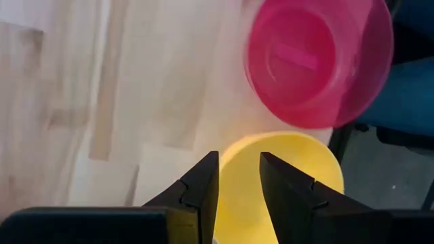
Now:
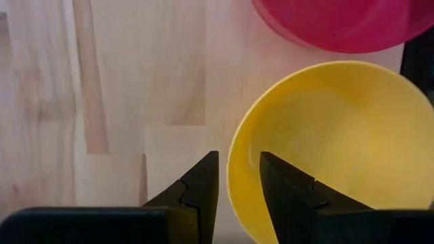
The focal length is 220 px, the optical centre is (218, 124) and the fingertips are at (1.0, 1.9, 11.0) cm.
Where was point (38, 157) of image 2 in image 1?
[42, 155]
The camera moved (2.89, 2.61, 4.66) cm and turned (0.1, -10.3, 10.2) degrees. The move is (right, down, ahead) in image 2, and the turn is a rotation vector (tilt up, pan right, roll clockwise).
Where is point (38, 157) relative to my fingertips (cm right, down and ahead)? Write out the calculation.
Same point in image 1: (42, 155)
Lens distortion: small
With the camera's turn undone = (42, 155) rotated by (-0.1, 10.3, -10.2) degrees = (106, 176)
Parallax in x = 106 − 38 = 68 px
Pixels from centre = 106 − 218 = -112 px
Depth = (focal length × move right − pixels from centre × move ahead) ÷ parallax = (220 × 2.89 − (-112) × 4.66) ÷ 68 = (635.8 − (-521.92)) ÷ 68 = 1157.72 ÷ 68 = 17.0 cm
Right of the camera = (x − centre x) × depth ÷ focal length = (38 − 218) × 17.0 ÷ 220 = -13.9 cm
Down from the camera = (y − centre y) × depth ÷ focal length = (157 − 124) × 17.0 ÷ 220 = 2.5 cm
From the fingertips = (right, down, depth) − fingertips = (-13.9, 2.5, 17.0) − (1.0, 1.9, 11.0) = (-14.9, 0.6, 6.0) cm
Would closing now pinch that exact spot? no
